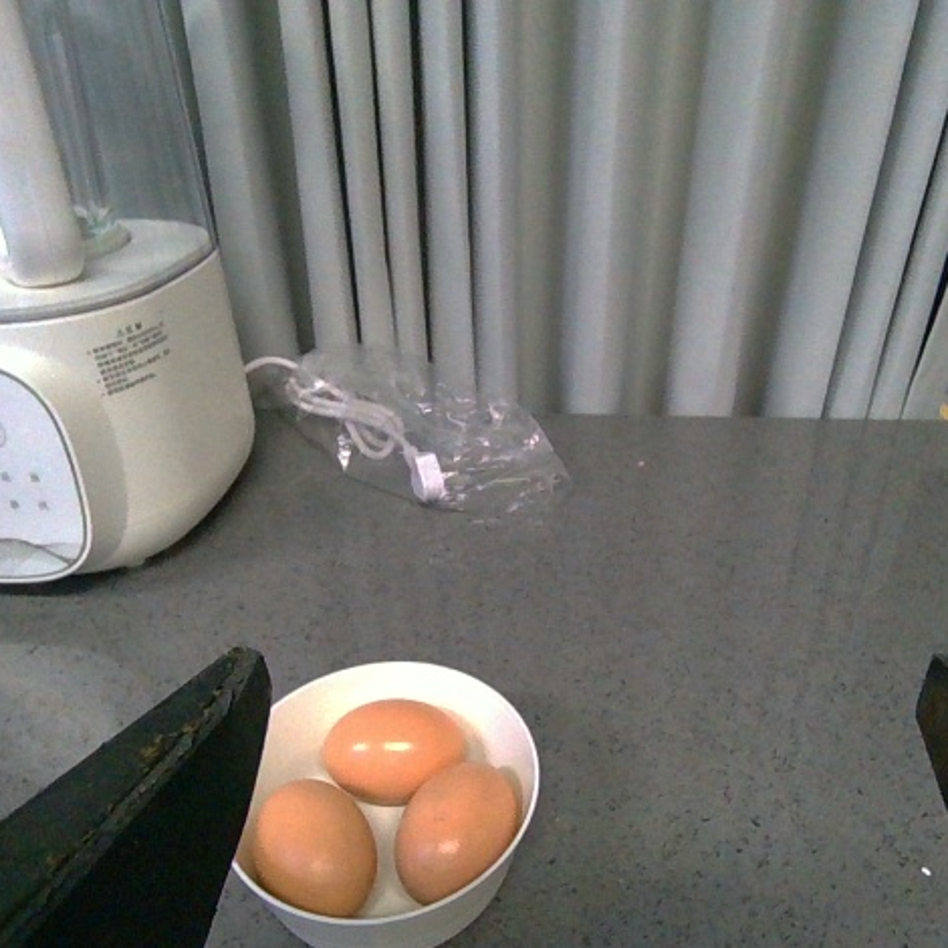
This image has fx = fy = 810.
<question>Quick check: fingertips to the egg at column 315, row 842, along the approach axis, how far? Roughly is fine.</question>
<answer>The approach-axis offset between the TCP and the egg at column 315, row 842 is 4 inches.</answer>
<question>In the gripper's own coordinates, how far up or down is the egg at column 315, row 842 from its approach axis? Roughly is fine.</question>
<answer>For the arm to point straight at the egg at column 315, row 842, its up/down shift in the gripper frame is 7 inches down.</answer>
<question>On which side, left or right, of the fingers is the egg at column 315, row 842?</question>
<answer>The side of the gripper that the egg at column 315, row 842 is on is the left.</answer>
